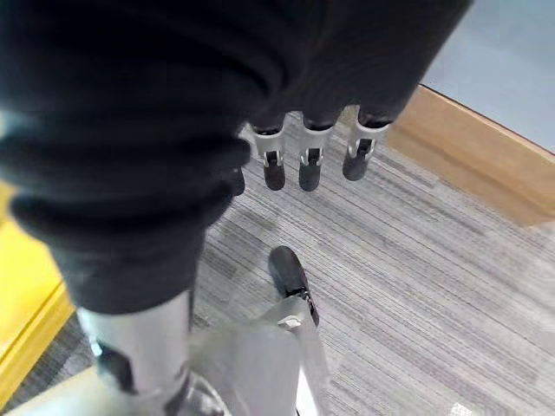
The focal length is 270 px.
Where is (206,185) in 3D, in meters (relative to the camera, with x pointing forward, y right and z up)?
(0.067, -0.014, 0.009)

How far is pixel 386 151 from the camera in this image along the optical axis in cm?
63.2

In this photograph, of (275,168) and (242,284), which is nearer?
(275,168)

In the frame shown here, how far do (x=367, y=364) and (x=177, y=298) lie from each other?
0.591 m

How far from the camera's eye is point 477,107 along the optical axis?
0.445 meters

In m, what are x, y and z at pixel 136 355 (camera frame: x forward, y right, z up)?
(0.075, -0.035, -0.037)

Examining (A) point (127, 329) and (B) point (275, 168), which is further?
(B) point (275, 168)

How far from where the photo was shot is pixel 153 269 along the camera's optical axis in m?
0.067

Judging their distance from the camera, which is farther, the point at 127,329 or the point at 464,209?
the point at 464,209

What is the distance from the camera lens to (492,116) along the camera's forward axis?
1.454ft

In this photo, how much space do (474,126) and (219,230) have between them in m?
0.517

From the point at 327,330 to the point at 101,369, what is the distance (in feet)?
1.799

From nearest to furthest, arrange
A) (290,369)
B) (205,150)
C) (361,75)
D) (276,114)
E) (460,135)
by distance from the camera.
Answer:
(205,150)
(361,75)
(276,114)
(290,369)
(460,135)

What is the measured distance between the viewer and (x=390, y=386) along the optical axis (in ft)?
1.783

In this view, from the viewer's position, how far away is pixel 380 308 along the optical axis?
0.574m

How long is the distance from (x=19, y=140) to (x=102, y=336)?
5.1cm

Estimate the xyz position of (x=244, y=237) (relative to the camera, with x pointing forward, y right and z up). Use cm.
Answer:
(60.7, -4.4, -3.6)

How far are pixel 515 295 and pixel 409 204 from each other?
0.930ft

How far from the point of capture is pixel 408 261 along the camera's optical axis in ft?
1.939

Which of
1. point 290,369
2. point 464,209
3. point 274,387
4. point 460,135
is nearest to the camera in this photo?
point 274,387

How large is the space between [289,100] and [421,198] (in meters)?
0.624

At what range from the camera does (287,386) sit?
0.198 m

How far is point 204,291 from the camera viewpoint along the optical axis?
0.589 meters
